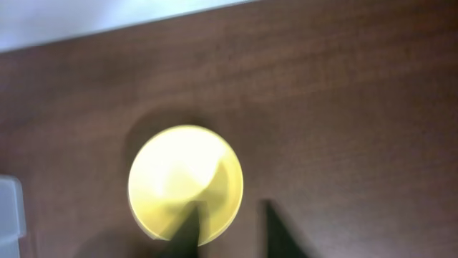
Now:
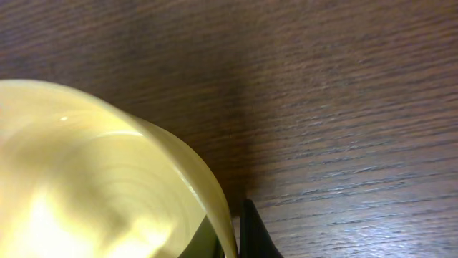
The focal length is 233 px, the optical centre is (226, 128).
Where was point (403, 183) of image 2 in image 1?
[289, 168]
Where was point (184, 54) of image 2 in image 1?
[218, 126]
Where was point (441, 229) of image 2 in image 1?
[302, 184]
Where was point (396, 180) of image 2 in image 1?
[287, 167]
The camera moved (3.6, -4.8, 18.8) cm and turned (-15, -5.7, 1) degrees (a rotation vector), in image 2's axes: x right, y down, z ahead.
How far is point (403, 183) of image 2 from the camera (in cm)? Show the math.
Same point in image 1: (289, 168)
Lens distortion: small
With the camera's turn undone = (289, 168) rotated by (15, 5.7, -1) degrees = (314, 105)
Parallax in x = 314 - 403 = -89 px
Pixels from centre = 314 - 226 = 88 px
Depth = (focal length * move right - pixels from centre * move ahead) / parallax = (233 * 3.6 - 88 * 18.8) / (-89) = (838.8 - 1654.4) / (-89) = -815.6 / (-89) = 9.2 cm
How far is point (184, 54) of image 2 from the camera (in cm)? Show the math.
Same point in image 1: (218, 126)
Lens distortion: small
With the camera's turn undone = (218, 126) rotated by (15, 5.7, -1) degrees = (241, 63)
Parallax in x = 241 - 184 = 57 px
Pixels from centre = 241 - 226 = 15 px
Depth = (focal length * move right - pixels from centre * move ahead) / parallax = (233 * 3.6 - 15 * 18.8) / 57 = (838.8 - 282) / 57 = 556.8 / 57 = 9.8 cm
